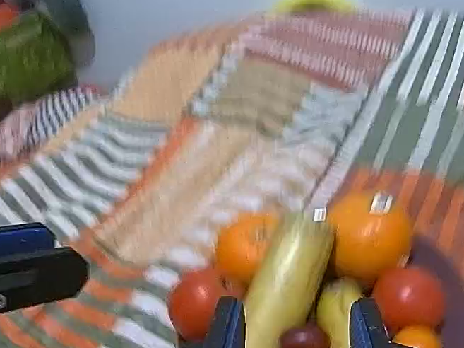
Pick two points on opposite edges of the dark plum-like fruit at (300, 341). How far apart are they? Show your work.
Actual span ≈ 2.7 cm
Edge pixels: (279, 341), (329, 341)
Span in pixels = 329 - 279 = 50 px
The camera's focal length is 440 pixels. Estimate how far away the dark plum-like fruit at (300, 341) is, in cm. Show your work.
Depth = focal length * actual span / span in pixels = 440 * 2.7 / 50 = 23.8 cm
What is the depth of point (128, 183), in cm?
42.5
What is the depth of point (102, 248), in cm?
34.4
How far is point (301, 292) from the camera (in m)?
0.246
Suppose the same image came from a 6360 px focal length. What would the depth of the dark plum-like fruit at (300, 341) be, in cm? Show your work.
Depth = focal length * actual span / span in pixels = 6360 * 2.7 / 50 = 343.4 cm
